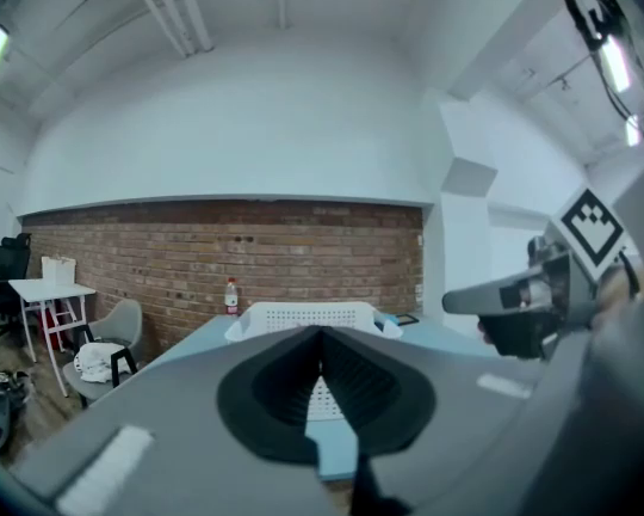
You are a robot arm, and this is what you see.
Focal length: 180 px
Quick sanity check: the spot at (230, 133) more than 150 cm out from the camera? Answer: No.
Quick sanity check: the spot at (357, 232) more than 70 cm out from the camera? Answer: Yes.
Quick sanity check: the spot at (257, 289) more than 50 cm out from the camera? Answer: Yes.
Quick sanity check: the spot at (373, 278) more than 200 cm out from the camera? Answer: No.
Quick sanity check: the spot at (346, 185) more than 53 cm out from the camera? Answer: Yes.
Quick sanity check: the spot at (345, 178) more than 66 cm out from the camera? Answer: Yes.
